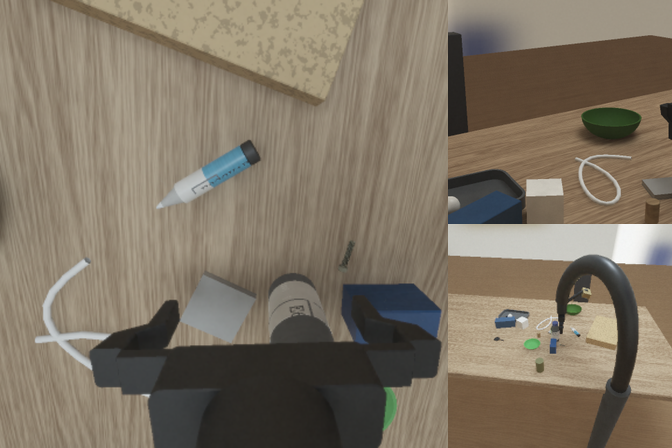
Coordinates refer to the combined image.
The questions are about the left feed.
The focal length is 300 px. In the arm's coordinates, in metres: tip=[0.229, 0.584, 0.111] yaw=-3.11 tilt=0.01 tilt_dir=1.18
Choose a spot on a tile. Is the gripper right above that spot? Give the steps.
Tile: at (218, 307)
Going straight down, the gripper lands at: (265, 264)
Gap right in the image ~ -0.040 m
Gap up in the image ~ -0.036 m
Image right, in the arm's axes = (cos(yaw), sin(yaw)) = (cos(-3.11), sin(-3.11)) = (-1.000, -0.032)
Image up, in the arm's axes = (-sin(yaw), cos(yaw)) = (0.032, -1.000)
Move = gap right * image right + gap up * image up = -0.040 * (-1.000, -0.032) + (-0.036) * (0.032, -1.000) = (0.039, 0.037) m
New position = tip + move = (0.229, 0.584) + (0.039, 0.037) = (0.268, 0.621) m
Distance to move = sqrt(0.039**2 + 0.037**2) = 0.054 m
Lined up (within 0.02 m)? 0.054 >= 0.02, so no
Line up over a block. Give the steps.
Block: at (392, 306)
Going straight down, the gripper lands at: (265, 264)
Gap right in the image ~ 0.095 m
Gap up in the image ~ -0.020 m
Image right, in the arm's axes = (cos(yaw), sin(yaw)) = (cos(-3.11), sin(-3.11)) = (-1.000, -0.032)
Image up, in the arm's axes = (-sin(yaw), cos(yaw)) = (0.032, -1.000)
Move = gap right * image right + gap up * image up = 0.095 * (-1.000, -0.032) + (-0.020) * (0.032, -1.000) = (-0.096, 0.017) m
New position = tip + move = (0.229, 0.584) + (-0.096, 0.017) = (0.133, 0.601) m
Distance to move = sqrt((-0.096)**2 + 0.017**2) = 0.097 m
Lined up before the move (within 0.02 m)? 0.097 >= 0.02, so no
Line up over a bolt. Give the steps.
Bolt: at (347, 257)
Going straight down, the gripper lands at: (265, 264)
Gap right in the image ~ 0.068 m
Gap up in the image ~ 0.008 m
Image right, in the arm's axes = (cos(yaw), sin(yaw)) = (cos(-3.11), sin(-3.11)) = (-1.000, -0.032)
Image up, in the arm's axes = (-sin(yaw), cos(yaw)) = (0.032, -1.000)
Move = gap right * image right + gap up * image up = 0.068 * (-1.000, -0.032) + 0.008 * (0.032, -1.000) = (-0.068, -0.010) m
New position = tip + move = (0.229, 0.584) + (-0.068, -0.010) = (0.161, 0.574) m
Distance to move = sqrt((-0.068)**2 + (-0.010)**2) = 0.069 m
Lined up before the move (within 0.02 m)? 0.069 >= 0.02, so no
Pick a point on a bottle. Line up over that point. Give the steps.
Bottle: at (296, 312)
Going straight down, the gripper lands at: (265, 264)
Gap right in the image ~ 0.021 m
Gap up in the image ~ -0.009 m
Image right, in the arm's axes = (cos(yaw), sin(yaw)) = (cos(-3.11), sin(-3.11)) = (-1.000, -0.032)
Image up, in the arm's axes = (-sin(yaw), cos(yaw)) = (0.032, -1.000)
Move = gap right * image right + gap up * image up = 0.021 * (-1.000, -0.032) + (-0.009) * (0.032, -1.000) = (-0.021, 0.008) m
New position = tip + move = (0.229, 0.584) + (-0.021, 0.008) = (0.208, 0.592) m
Distance to move = sqrt((-0.021)**2 + 0.008**2) = 0.022 m
Lined up before the move (within 0.02 m)? 0.022 >= 0.02, so no
